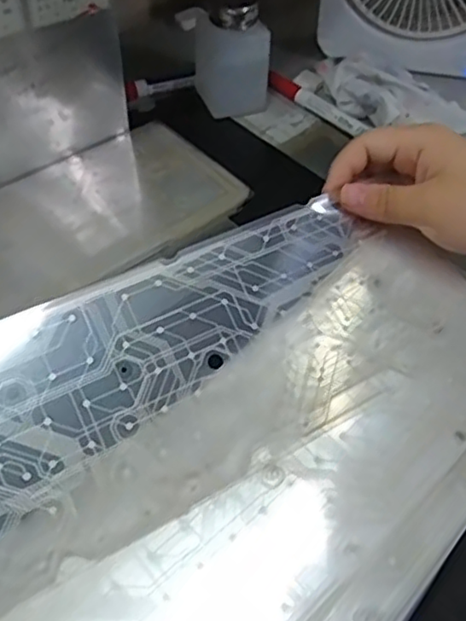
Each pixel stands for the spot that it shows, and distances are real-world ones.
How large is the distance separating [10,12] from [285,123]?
0.253 metres

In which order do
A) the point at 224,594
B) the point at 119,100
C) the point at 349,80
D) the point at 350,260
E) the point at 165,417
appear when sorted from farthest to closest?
the point at 349,80, the point at 119,100, the point at 350,260, the point at 165,417, the point at 224,594

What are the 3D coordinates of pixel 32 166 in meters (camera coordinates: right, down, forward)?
(-0.153, -0.112, 0.504)

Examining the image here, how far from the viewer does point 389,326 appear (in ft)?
1.242

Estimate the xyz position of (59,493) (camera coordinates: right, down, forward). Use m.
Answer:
(-0.079, 0.083, 0.320)

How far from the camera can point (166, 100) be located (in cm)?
59.5

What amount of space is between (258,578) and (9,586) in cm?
10.8

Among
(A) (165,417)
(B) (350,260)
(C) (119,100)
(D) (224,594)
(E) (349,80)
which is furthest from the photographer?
(E) (349,80)

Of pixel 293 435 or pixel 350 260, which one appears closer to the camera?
pixel 293 435

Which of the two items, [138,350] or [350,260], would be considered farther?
[350,260]

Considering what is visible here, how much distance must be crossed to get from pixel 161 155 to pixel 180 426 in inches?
10.47

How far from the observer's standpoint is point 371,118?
0.556 m

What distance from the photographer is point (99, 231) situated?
474mm

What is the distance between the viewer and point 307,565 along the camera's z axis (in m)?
0.312

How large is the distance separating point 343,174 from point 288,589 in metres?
0.228

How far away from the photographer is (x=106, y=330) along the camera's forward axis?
34.4 cm

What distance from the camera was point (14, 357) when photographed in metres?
0.331

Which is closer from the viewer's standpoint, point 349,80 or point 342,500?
point 342,500

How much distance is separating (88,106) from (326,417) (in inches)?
12.12

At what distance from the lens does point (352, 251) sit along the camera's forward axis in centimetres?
39.3

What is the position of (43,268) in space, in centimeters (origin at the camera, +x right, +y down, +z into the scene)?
(-12.9, -3.0, 45.7)

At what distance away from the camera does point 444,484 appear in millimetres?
340

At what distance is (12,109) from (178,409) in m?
0.262
